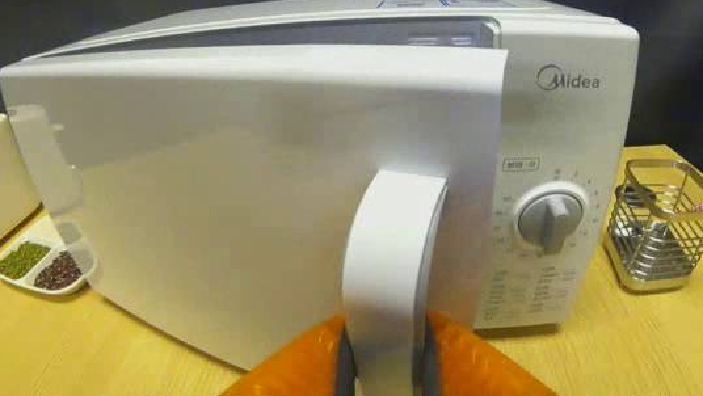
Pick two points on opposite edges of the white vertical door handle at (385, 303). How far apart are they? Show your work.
Real size ~ 2.2 cm
Opposite edges: (342, 298), (426, 308)
Size in the image = sqrt((426 - 342)**2 + (308 - 298)**2) = 85 px
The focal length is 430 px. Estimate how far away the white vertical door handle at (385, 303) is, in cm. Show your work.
Distance = focal length * real size / size in the image = 430 * 2.2 / 85 = 11.1 cm
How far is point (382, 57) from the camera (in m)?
0.114
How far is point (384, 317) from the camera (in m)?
0.108
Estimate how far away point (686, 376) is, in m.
0.209
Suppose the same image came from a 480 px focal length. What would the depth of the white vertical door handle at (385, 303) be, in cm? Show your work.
Distance = focal length * real size / size in the image = 480 * 2.2 / 85 = 12.4 cm
